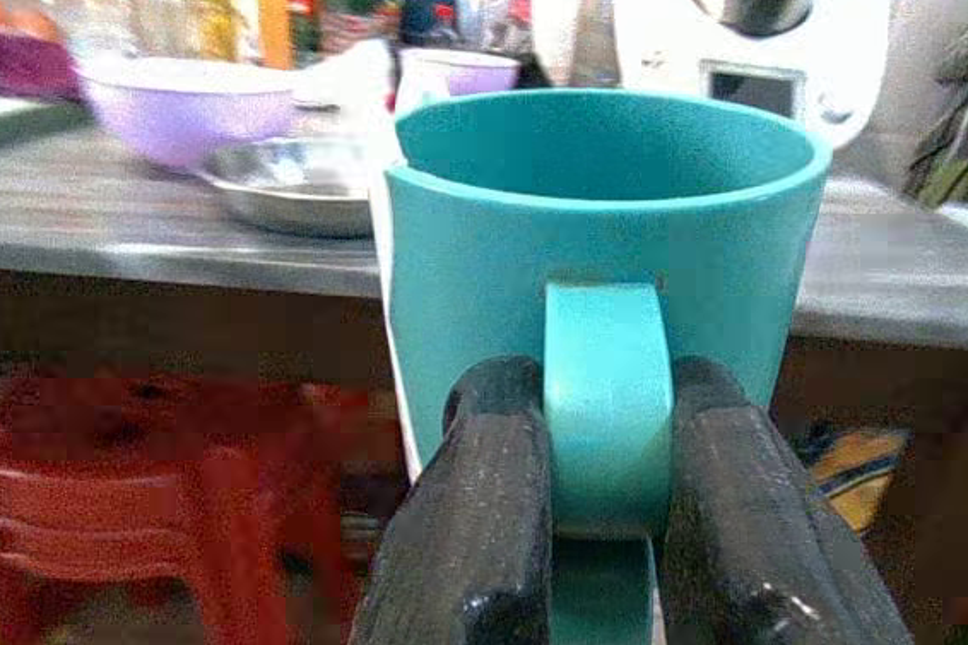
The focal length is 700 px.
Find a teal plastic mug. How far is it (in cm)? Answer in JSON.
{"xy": [602, 233], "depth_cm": 8.7}
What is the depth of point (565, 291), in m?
0.090
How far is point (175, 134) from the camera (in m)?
0.461
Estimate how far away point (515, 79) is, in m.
0.833
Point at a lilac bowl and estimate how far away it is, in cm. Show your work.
Position in the image: (233, 105)
Edge pixels: (94, 112), (293, 112)
Size in pixels = 293 - 94 = 199 px
Real size: about 13.2 cm
Depth = focal length * real size / size in pixels = 700 * 13.2 / 199 = 46.4 cm
